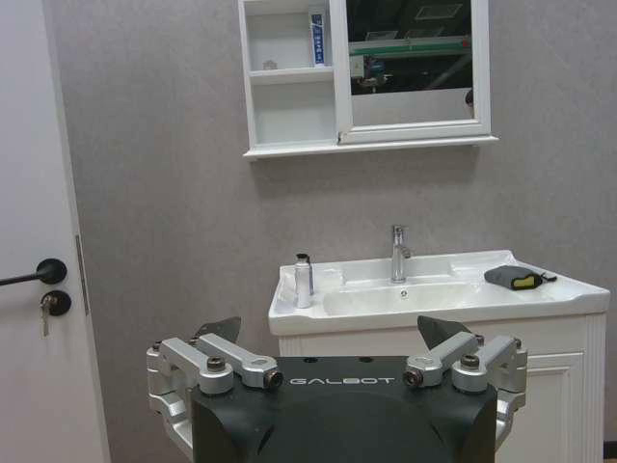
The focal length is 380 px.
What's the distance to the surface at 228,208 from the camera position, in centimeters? 129.2 cm
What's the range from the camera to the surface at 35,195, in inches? 29.1 in
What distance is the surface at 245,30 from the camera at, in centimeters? 113.7 cm
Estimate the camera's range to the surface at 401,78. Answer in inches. 46.6 in
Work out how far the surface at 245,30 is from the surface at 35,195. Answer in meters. 0.754 m
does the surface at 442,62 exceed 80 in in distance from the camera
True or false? False
